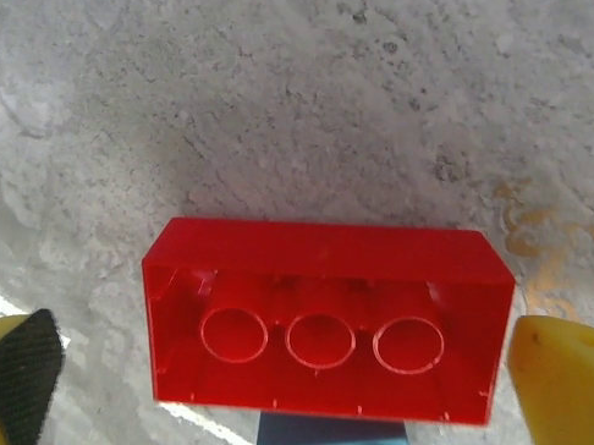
> How wide do my fingers need to spread to hold the red lego?
roughly 0.036 metres
> How far is the blue brick near (284,433) away from the red lego near (279,317)?
Close to 0.033 metres.
> How long do you think the red lego is?
Somewhere around 0.066 metres.
> How far is the red lego from where the picture was taken?
I'd estimate 0.089 metres.
